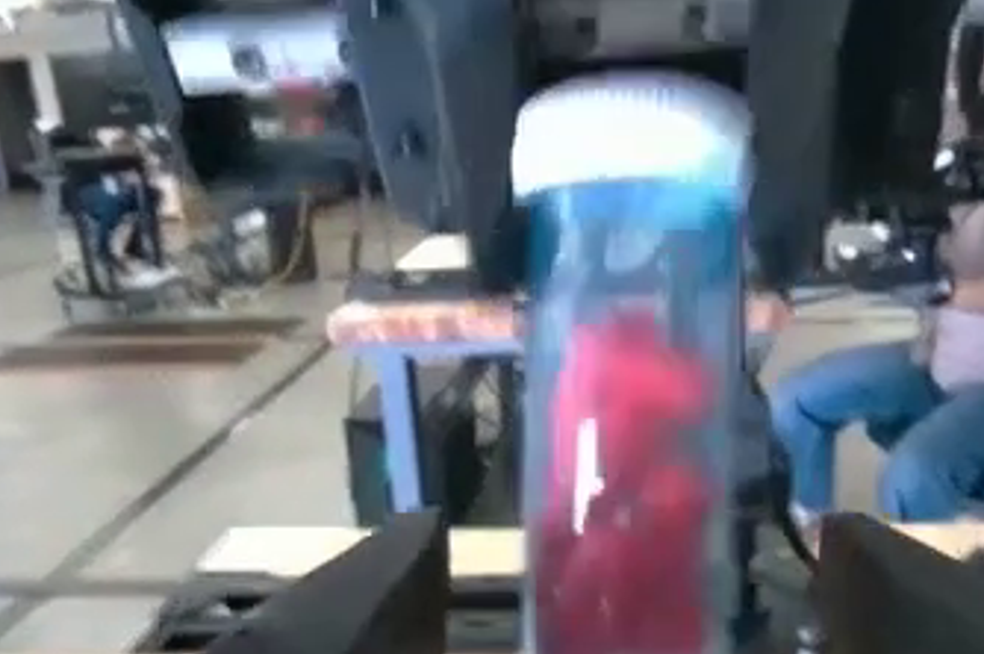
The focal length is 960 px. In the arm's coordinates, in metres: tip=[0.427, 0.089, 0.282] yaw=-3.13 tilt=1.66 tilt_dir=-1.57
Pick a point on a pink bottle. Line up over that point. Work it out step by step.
Pink bottle: at (631, 399)
Where the gripper would land: (654, 557)
Offset right in the image ≈ -0.002 m
Offset up in the image ≈ -0.002 m
Image right, in the arm's axes = (cos(yaw), sin(yaw)) = (cos(-3.13), sin(-3.13)) = (-1.000, -0.012)
Image up, in the arm's axes = (-sin(yaw), cos(yaw)) = (0.012, -1.000)
Move = offset right × image right + offset up × image up = -0.002 × (-1.000, -0.012) + (-0.002) × (0.012, -1.000) = (0.002, 0.002) m
New position = tip + move = (0.427, 0.089) + (0.002, 0.002) = (0.429, 0.091) m
Distance to move = √(0.002² + 0.002²) = 0.003 m
Already lined up (within 0.02 m)? 0.003 < 0.02, so yes
